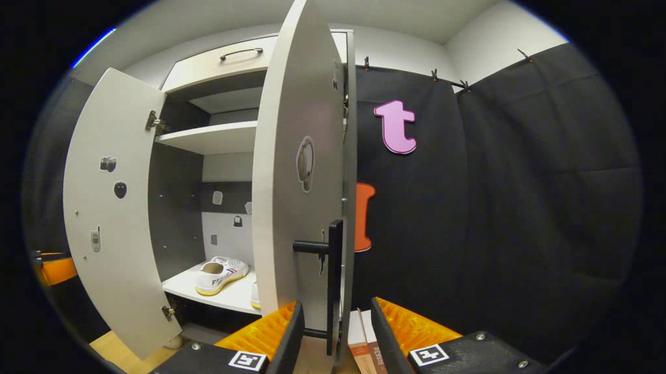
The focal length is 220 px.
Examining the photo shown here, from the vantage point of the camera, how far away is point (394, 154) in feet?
2.56

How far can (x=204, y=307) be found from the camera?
54.4 centimetres

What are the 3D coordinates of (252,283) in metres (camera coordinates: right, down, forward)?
(-0.232, 0.311, 0.505)

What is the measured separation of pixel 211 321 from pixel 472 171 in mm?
1249

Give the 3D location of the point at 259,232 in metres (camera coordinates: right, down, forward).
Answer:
(-0.049, 0.034, 0.128)

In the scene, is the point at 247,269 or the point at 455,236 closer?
the point at 247,269

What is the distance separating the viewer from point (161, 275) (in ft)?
1.28

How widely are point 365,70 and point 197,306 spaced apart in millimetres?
1312

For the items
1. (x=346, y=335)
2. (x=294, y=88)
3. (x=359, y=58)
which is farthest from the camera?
(x=359, y=58)

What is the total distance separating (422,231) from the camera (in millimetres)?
758

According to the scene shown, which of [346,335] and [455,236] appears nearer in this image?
[346,335]

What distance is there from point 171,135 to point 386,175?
28.86 inches

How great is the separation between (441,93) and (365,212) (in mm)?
773

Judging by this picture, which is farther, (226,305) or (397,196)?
(397,196)

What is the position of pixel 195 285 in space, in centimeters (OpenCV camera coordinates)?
(-36.4, 28.5, 39.7)

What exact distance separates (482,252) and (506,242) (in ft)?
0.45

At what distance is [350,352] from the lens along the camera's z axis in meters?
0.33

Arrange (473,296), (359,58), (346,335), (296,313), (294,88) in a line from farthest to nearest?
(359,58), (473,296), (346,335), (294,88), (296,313)

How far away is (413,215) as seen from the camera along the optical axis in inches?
29.99

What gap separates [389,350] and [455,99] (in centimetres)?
112.5

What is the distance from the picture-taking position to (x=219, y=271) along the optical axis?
0.46 meters

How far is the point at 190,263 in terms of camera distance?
21.38 inches

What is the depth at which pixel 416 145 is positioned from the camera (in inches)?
31.27
